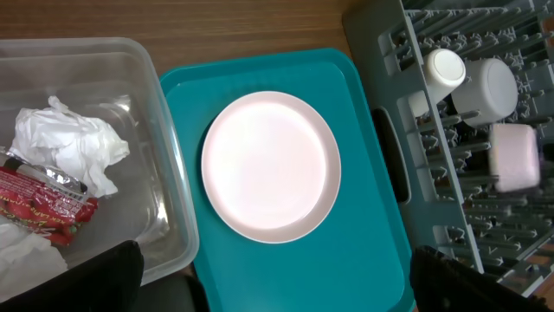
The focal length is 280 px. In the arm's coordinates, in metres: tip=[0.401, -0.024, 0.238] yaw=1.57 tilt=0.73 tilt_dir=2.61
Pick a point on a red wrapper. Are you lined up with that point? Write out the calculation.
Red wrapper: at (39, 204)
Spot straight below the gripper: (202, 224)
Gap right in the image ≈ -0.123 m
Gap up in the image ≈ 0.016 m
Image right, in the arm's axes = (cos(yaw), sin(yaw)) = (cos(1.57), sin(1.57)) = (0.001, 1.000)
Image up, in the arm's axes = (-sin(yaw), cos(yaw)) = (-1.000, 0.001)
Move = gap right × image right + gap up × image up = -0.123 × (0.001, 1.000) + 0.016 × (-1.000, 0.001) = (-0.016, -0.123) m
New position = tip + move = (0.401, -0.024) + (-0.016, -0.123) = (0.385, -0.147) m
Distance to move = √((-0.016)² + (-0.123)²) = 0.124 m
Lined up (within 0.02 m)? 0.124 ≥ 0.02, so no
